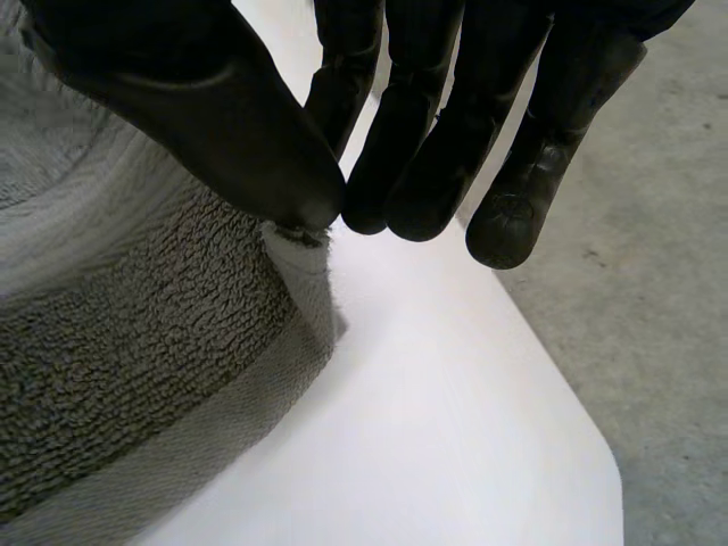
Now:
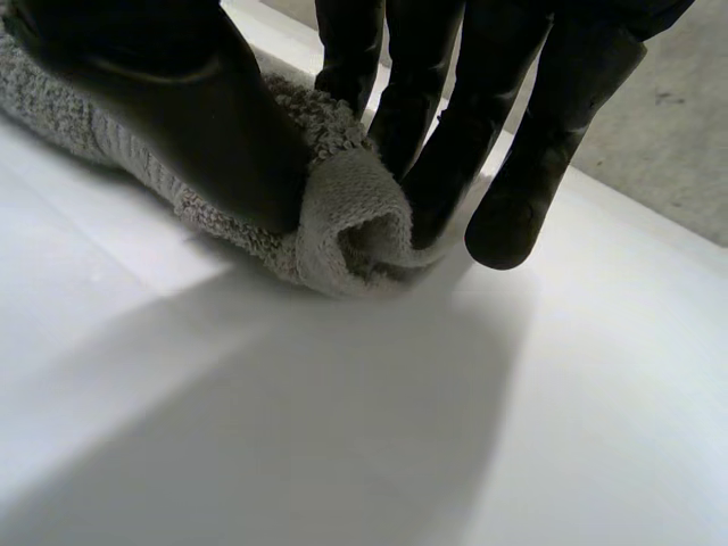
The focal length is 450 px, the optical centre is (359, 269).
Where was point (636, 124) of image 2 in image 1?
[560, 265]
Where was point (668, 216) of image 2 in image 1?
[550, 353]
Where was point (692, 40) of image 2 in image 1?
[632, 220]
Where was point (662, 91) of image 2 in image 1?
[592, 249]
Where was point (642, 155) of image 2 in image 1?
[553, 293]
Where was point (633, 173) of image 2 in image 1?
[539, 304]
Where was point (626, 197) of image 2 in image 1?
[524, 322]
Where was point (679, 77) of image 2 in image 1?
[610, 245]
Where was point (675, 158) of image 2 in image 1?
[576, 309]
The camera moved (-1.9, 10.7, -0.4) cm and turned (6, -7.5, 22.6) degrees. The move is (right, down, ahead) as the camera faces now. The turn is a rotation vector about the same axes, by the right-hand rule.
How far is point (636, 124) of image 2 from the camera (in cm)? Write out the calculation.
In image 1: (560, 265)
Lens distortion: small
Corrected for the turn = (560, 265) rotated by (-6, 7.5, -22.6) degrees = (624, 218)
Shift in y = 218 − 124 = 94 px
Pixels from centre = 218 − 269 = -51 px
Depth = (focal length × move down − pixels from centre × move ahead) ÷ shift = (450 × 10.7 − (-51) × (-0.4)) ÷ 94 = (4815 − 20.4) ÷ 94 = 4794.6 ÷ 94 = 51.0 cm
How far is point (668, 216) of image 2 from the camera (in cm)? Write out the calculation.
In image 1: (550, 353)
Lens distortion: small
Corrected for the turn = (550, 353) rotated by (-6, 7.5, -22.6) degrees = (656, 309)
Shift in y = 309 − 216 = 93 px
Pixels from centre = 309 − 269 = 40 px
Depth = (focal length × move down − pixels from centre × move ahead) ÷ shift = (450 × 10.7 − 40 × (-0.4)) ÷ 93 = (4815 − (-16)) ÷ 93 = 4831 ÷ 93 = 51.9 cm
